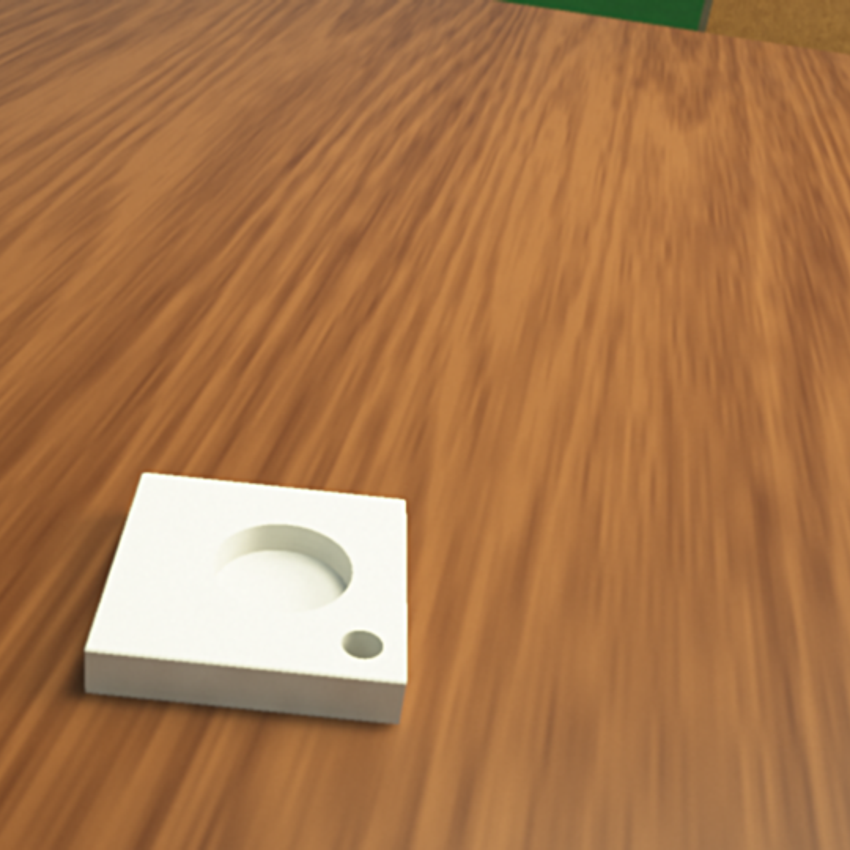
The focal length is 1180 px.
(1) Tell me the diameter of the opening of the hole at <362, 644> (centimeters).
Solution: 1.0 cm
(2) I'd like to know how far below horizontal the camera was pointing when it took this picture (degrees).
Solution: 31 degrees
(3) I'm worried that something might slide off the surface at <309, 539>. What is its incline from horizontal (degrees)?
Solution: 90 degrees
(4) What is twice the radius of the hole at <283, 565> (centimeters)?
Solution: 3.5 cm
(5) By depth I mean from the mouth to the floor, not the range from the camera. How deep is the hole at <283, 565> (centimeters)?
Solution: 0.9 cm
